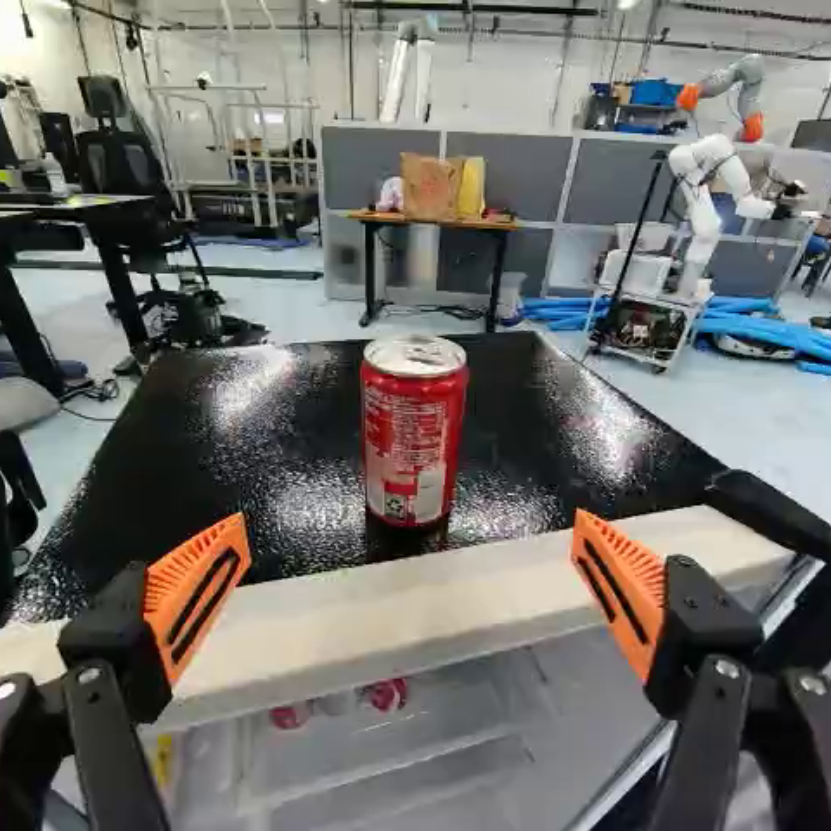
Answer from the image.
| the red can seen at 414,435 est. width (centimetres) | 5.3 |
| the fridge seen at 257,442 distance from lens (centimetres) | 32.3 |
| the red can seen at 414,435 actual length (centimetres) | 11.1 |
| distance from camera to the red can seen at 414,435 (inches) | 8.4 |
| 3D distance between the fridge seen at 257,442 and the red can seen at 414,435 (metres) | 0.164 |
